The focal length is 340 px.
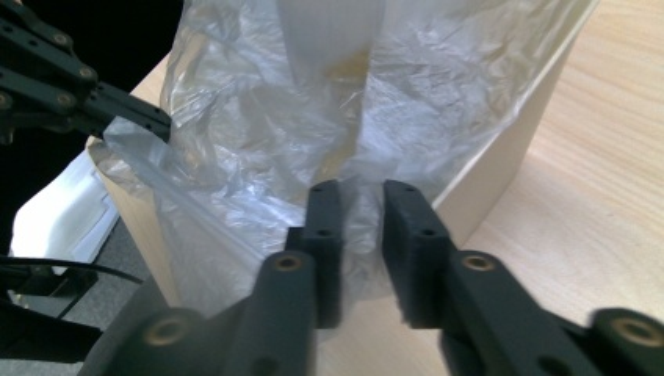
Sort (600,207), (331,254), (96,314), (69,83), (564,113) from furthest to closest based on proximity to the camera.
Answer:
(96,314) > (564,113) > (600,207) > (69,83) > (331,254)

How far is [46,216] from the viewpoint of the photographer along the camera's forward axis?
4.316 ft

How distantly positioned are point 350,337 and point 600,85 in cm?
26.1

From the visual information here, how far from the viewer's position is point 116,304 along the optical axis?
1153 mm

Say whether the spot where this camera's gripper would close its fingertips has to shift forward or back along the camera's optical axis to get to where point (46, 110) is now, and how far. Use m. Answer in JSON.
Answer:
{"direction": "forward", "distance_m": 0.044}

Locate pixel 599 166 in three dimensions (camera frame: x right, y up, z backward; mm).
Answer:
(182, 14, -230)

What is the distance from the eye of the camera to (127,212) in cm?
37.3

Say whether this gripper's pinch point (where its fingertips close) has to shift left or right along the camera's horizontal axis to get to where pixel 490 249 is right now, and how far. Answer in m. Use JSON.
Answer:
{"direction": "right", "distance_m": 0.101}

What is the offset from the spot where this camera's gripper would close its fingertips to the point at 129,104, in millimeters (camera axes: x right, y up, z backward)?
(-116, 51, -68)

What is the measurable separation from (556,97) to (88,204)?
4.894 feet

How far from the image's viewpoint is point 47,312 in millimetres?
1190

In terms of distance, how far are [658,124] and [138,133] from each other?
32.4cm

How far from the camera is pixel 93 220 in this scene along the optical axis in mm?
1236

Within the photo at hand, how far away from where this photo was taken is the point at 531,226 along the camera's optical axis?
9.07 inches

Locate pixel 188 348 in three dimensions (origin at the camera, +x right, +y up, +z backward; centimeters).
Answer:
(-2.2, -2.5, -5.3)

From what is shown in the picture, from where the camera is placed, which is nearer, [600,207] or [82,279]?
[600,207]

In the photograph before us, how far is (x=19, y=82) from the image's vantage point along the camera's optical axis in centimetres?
15.5

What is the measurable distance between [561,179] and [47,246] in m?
1.59

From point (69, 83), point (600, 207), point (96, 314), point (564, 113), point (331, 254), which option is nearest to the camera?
point (331, 254)

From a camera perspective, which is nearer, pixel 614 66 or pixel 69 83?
pixel 69 83

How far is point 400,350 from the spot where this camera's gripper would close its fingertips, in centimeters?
16.0

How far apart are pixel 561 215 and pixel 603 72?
119 mm

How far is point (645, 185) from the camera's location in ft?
0.71

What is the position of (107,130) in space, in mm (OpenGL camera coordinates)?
(-113, 28, -170)

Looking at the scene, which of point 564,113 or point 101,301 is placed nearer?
point 564,113

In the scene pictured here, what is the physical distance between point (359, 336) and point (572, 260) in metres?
0.15

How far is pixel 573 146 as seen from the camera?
0.24 metres
